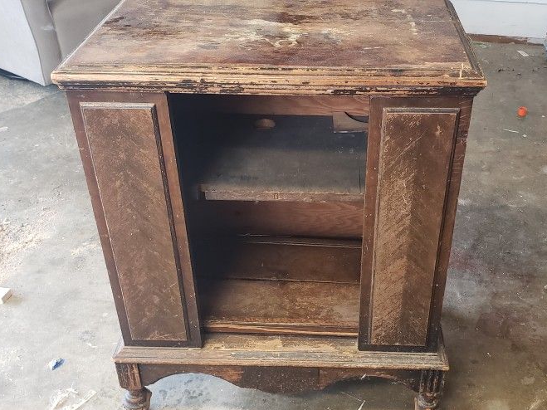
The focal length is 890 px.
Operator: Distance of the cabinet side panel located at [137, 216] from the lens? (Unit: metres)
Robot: 1.69
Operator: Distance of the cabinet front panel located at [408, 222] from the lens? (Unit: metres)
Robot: 1.69
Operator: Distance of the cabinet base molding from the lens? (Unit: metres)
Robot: 1.86
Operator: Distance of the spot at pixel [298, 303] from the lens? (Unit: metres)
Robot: 1.96
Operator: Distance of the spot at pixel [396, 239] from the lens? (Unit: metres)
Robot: 1.71
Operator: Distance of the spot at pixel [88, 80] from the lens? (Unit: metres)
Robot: 1.55
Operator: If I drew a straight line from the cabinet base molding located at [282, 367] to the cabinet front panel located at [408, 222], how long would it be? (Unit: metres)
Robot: 0.42
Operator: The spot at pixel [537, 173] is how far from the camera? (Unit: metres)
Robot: 2.93
